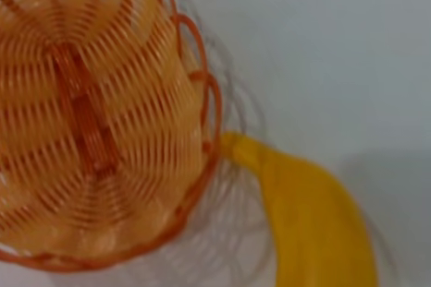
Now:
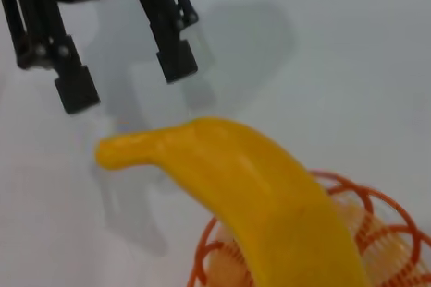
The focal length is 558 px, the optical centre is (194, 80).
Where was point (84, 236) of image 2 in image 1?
out of view
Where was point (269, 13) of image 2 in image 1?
out of view
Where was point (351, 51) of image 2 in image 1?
out of view
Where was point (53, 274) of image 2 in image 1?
out of view
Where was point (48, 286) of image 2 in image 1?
out of view
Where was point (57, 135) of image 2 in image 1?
out of view
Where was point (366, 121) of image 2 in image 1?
out of view
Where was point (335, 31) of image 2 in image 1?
out of view
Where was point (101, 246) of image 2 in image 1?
out of view
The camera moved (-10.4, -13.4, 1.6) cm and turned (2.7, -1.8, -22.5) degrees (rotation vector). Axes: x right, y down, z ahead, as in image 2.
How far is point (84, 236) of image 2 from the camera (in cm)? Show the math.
Match in image 1: out of view, so can't triangulate
Depth by eye: about 30.0 cm
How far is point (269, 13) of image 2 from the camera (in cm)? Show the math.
Match in image 1: out of view, so can't triangulate
Depth by eye: about 39.0 cm
